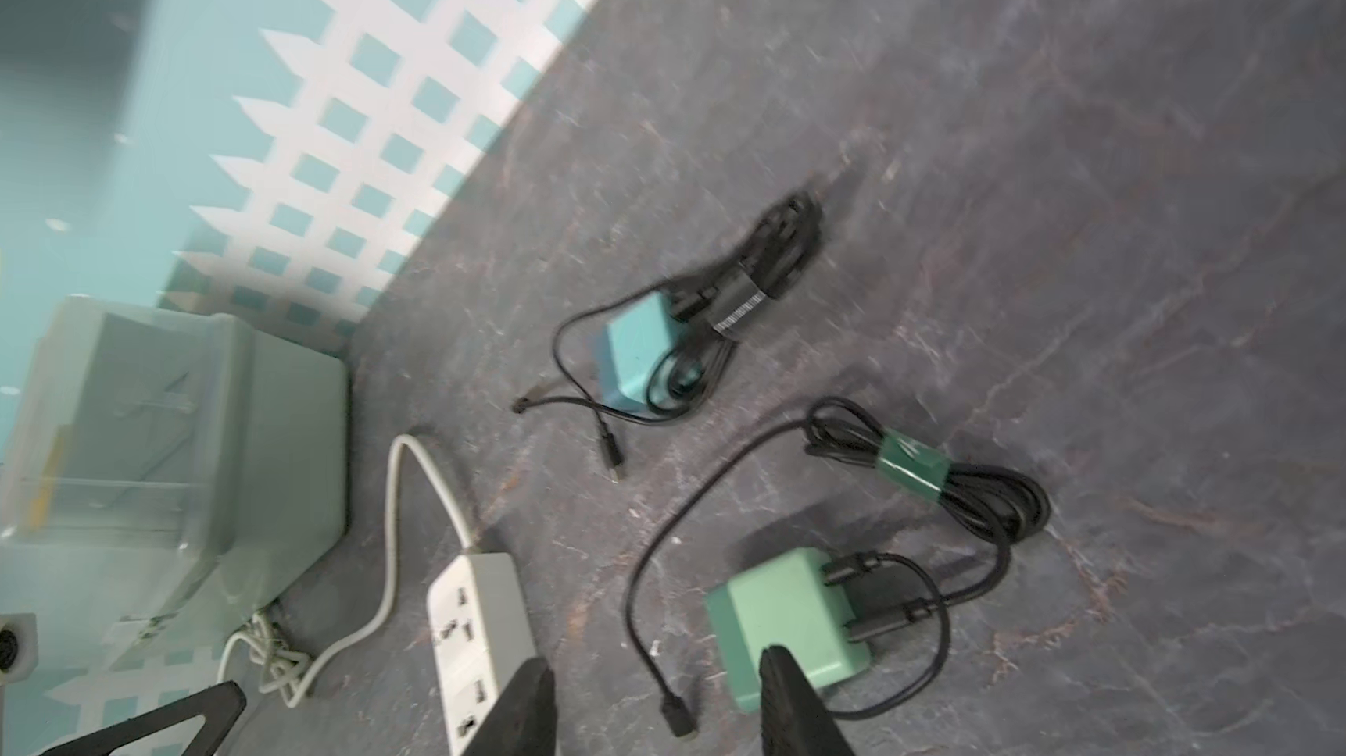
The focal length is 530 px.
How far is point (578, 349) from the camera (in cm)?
32.7
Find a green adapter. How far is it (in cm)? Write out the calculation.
Pixel: (776, 604)
Endpoints: (721, 653), (849, 602)
Size in pixels = sqrt((849 - 721)^2 + (653 - 602)^2) = 138 px
Actual size: about 4.9 cm
Depth = focal length * actual size / size in pixels = 530 * 4.9 / 138 = 18.8 cm
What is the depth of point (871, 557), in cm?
18.1
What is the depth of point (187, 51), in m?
0.390
